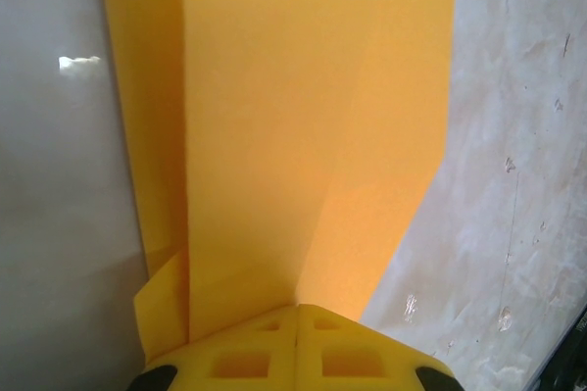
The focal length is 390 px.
Prompt: the 3d offset from hand to the folded paper seen at (299, 113) in hand frame
Report lengths in m. Answer in a sentence.
Response: The move is 0.001m to the right, 0.051m up and 0.006m forward.

